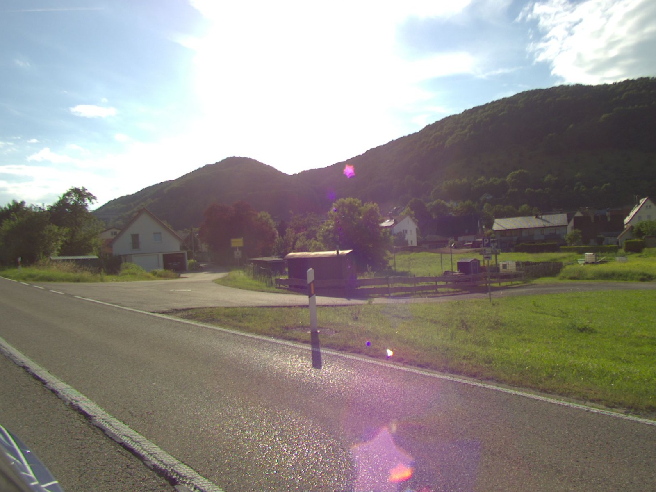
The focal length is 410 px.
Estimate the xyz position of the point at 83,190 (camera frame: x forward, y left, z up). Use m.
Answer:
(40.84, 23.93, 5.26)

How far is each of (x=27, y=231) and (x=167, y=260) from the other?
20.0 m

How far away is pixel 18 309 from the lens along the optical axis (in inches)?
428

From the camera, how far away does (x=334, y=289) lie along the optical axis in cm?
2053

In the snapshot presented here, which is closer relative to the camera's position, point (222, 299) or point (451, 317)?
point (451, 317)

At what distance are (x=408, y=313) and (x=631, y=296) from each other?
1335cm

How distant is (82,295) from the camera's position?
14055 millimetres

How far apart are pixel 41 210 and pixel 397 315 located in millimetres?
43192

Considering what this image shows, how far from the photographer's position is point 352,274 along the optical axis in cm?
2135

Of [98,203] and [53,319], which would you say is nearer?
[53,319]

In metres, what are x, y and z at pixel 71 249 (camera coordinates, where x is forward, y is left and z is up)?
(41.02, 25.20, -0.35)

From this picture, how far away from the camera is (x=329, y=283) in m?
19.7

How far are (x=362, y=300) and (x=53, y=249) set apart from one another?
98.7 ft

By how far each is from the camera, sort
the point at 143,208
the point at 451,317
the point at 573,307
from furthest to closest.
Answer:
the point at 143,208, the point at 573,307, the point at 451,317

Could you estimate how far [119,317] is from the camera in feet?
29.9

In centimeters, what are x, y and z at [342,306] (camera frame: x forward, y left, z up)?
(1389, -53, -201)

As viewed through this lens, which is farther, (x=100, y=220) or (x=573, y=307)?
(x=100, y=220)

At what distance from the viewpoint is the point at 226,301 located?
1330 centimetres

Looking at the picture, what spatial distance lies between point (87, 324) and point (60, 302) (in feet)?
15.8

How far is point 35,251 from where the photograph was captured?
33.3 metres

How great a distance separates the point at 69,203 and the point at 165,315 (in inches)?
1534

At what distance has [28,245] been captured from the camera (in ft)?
109

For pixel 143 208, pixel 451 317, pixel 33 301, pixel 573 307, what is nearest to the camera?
pixel 451 317
